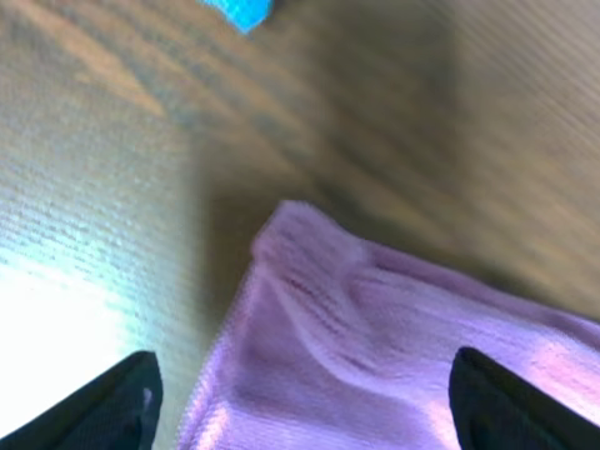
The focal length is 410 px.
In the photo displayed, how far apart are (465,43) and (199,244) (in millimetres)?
153

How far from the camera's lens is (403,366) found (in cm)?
18.8

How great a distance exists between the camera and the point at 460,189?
0.193 metres

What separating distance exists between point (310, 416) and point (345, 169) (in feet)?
0.361

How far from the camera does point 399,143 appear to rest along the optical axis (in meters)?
0.184

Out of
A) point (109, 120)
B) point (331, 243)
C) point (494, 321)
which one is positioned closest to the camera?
point (109, 120)

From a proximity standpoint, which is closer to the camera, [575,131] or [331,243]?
[331,243]

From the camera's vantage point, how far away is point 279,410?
0.174 metres

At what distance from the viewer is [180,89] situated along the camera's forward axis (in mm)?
159

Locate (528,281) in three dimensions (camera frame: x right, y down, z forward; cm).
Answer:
(11.6, 2.9, 20.5)

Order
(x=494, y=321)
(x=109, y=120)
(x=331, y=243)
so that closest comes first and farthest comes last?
(x=109, y=120), (x=331, y=243), (x=494, y=321)

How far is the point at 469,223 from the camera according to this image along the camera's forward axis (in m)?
0.195

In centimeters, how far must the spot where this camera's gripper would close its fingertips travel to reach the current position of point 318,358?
8.7

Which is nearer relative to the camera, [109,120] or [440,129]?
[109,120]

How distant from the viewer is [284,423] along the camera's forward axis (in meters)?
0.175

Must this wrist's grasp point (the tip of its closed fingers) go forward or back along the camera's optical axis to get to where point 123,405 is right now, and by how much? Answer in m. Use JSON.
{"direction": "back", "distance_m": 0.017}

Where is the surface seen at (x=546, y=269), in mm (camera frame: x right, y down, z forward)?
(127, 23, 208)

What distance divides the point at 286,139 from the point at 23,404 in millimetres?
143

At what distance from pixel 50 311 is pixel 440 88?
0.189m

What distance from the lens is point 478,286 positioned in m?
0.197

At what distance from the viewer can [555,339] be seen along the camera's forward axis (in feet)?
0.688

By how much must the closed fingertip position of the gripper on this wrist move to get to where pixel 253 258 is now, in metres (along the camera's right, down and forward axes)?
(-0.018, -0.020, 0.074)

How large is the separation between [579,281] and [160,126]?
0.724 feet

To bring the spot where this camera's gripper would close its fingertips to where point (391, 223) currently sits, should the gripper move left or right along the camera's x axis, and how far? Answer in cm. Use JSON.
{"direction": "right", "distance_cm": 4.3}

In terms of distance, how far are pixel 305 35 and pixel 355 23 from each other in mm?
24

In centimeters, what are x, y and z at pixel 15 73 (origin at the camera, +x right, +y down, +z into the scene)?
(-10.2, -5.4, 14.3)

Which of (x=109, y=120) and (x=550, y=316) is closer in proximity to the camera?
(x=109, y=120)
